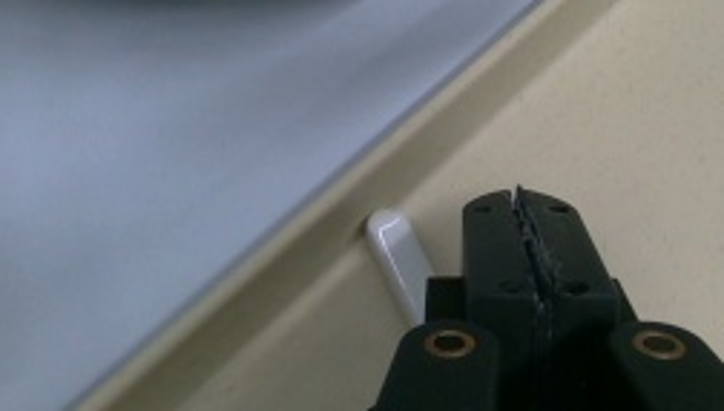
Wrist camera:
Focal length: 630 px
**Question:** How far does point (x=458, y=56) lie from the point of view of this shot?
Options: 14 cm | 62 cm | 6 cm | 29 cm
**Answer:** 14 cm

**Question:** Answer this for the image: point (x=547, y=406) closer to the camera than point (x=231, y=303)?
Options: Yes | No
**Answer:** Yes

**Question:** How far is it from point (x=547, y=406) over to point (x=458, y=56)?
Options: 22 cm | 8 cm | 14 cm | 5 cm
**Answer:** 8 cm

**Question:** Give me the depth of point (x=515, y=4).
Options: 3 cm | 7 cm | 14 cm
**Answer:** 14 cm

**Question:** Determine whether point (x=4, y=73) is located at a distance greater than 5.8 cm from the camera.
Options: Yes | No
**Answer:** Yes

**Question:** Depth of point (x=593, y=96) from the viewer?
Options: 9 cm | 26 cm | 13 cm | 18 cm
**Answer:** 13 cm

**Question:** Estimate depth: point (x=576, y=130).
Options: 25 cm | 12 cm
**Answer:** 12 cm

